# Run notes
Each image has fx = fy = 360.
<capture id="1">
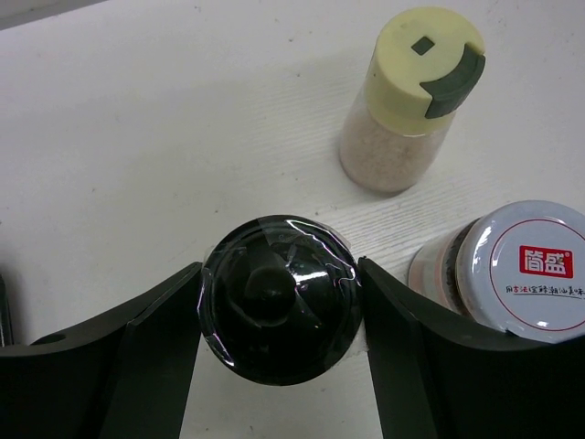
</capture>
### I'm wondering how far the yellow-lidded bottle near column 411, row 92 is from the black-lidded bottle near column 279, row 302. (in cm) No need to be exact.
10 cm

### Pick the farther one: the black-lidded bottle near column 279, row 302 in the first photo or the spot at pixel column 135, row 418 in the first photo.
the black-lidded bottle near column 279, row 302 in the first photo

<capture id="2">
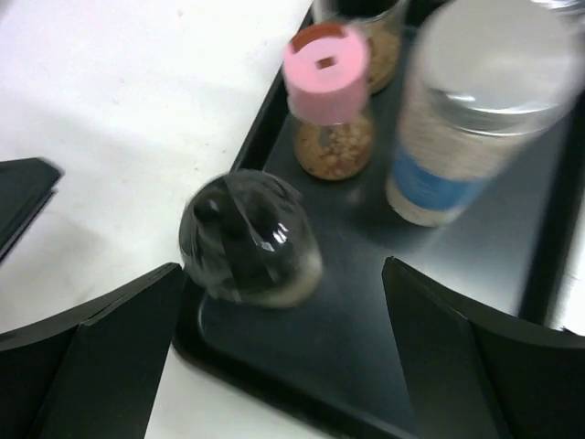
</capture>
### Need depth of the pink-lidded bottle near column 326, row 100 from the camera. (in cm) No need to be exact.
20 cm

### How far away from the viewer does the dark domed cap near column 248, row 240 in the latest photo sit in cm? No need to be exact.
16 cm

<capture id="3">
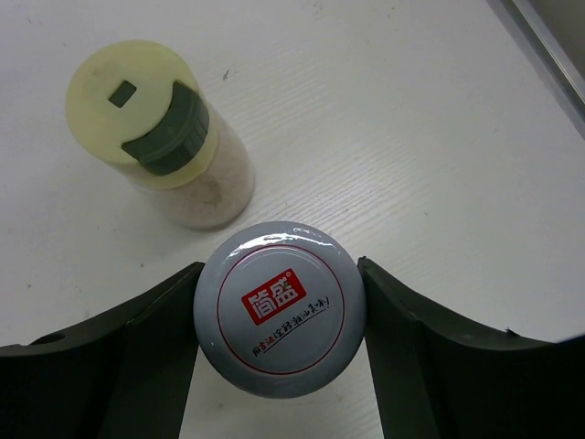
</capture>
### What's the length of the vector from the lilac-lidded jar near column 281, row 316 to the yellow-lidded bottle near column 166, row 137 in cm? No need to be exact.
7 cm

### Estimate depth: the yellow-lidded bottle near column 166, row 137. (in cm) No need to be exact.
12 cm

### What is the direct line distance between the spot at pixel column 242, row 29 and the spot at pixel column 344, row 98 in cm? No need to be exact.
9 cm

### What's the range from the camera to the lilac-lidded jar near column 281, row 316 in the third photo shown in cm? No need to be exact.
11 cm

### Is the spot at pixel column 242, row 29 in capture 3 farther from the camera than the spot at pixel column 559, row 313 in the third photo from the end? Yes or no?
yes

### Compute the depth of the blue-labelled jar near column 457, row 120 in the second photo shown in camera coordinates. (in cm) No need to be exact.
14 cm

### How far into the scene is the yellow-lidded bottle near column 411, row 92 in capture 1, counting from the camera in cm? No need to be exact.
15 cm

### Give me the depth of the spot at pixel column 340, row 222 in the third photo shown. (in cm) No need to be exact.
23 cm

